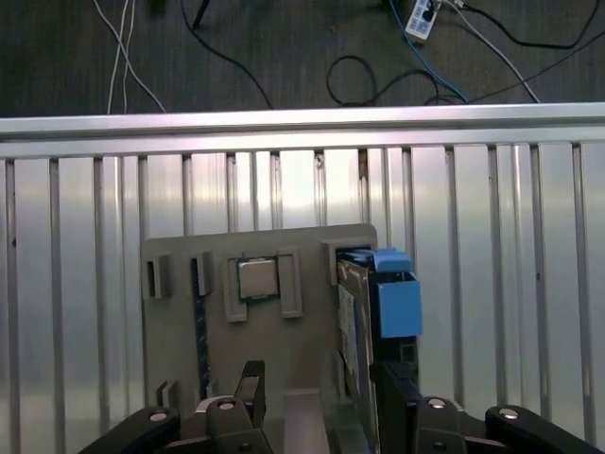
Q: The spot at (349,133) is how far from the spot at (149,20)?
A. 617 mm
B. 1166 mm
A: B
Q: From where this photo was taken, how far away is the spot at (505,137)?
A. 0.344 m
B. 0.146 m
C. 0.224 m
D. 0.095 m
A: A
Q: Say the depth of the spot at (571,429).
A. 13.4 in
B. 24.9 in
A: A
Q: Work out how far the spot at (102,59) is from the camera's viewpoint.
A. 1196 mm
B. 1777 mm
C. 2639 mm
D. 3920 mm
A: A
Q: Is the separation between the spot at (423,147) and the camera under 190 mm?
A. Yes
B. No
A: B
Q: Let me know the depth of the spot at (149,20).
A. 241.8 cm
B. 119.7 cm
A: B
